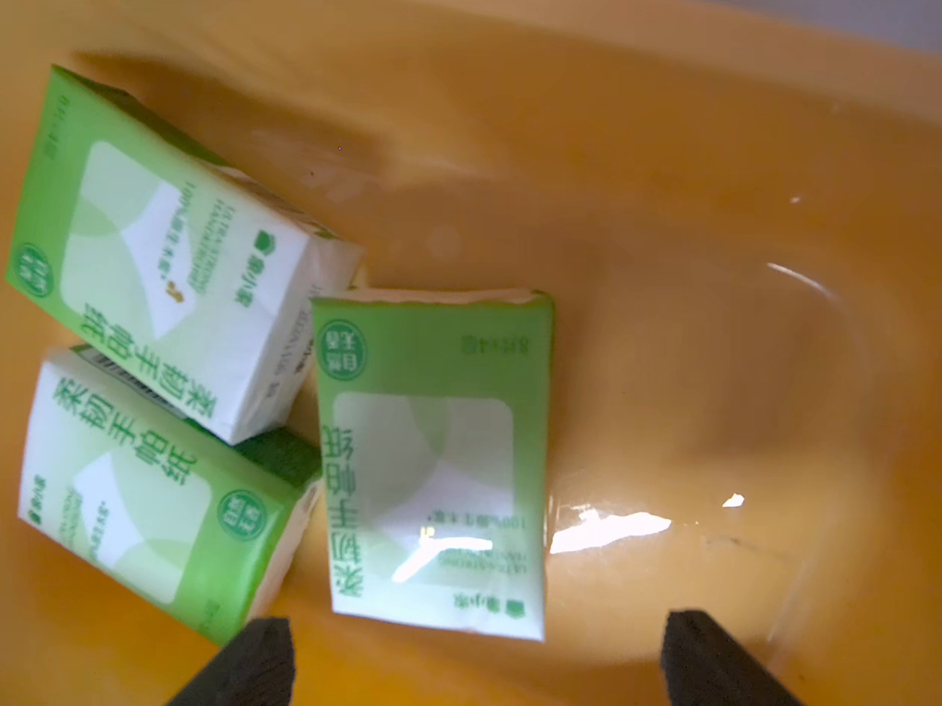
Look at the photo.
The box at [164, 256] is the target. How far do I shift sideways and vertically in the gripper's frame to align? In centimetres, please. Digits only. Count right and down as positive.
(-7.0, -5.8)
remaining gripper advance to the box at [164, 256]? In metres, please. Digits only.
0.051
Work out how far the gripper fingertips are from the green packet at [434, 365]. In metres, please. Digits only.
0.054
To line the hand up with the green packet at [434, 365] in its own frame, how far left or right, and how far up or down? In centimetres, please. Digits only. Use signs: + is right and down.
(-0.8, -4.1)
